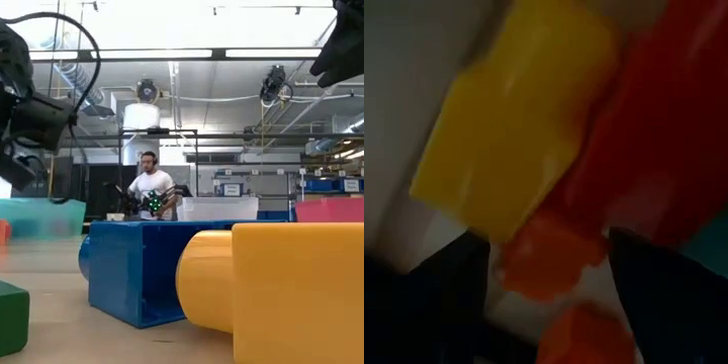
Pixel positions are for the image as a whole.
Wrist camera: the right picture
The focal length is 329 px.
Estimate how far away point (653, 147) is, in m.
0.07
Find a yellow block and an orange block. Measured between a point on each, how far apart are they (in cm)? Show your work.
Yellow block: pixel (513, 120), depth: about 7.3 cm
Orange block: pixel (546, 268), depth: about 9.4 cm
Gap in the image plane: about 3.9 cm
Depth gap = 9.4 - 7.3 = 2.1 cm
Distance = sqrt(gap in the image plane^2 + depth gap^2) = sqrt(3.9^2 + 2.1^2) = 4.4 cm
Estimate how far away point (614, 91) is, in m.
0.07
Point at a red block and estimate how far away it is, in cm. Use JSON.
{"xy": [684, 131], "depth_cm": 6.4}
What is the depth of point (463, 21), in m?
0.09
